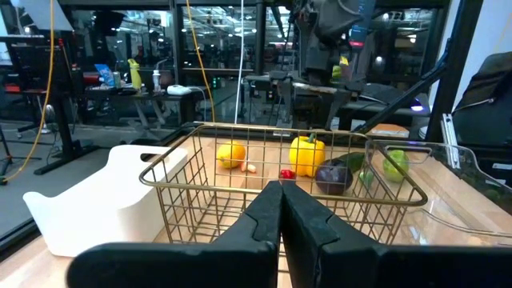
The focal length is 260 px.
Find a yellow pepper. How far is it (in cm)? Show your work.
Pixel: (310, 156)
Edges: (290, 155), (324, 155)
Apparent span = 324 - 290 = 34 px
Real span: about 6.8 cm
Depth = focal length * real span / apparent span = 260 * 6.8 / 34 = 52.0 cm
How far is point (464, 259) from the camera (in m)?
0.035
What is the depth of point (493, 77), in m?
1.016
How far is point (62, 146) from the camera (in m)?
2.840
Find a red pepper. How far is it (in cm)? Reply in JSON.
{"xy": [286, 173], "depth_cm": 51.8}
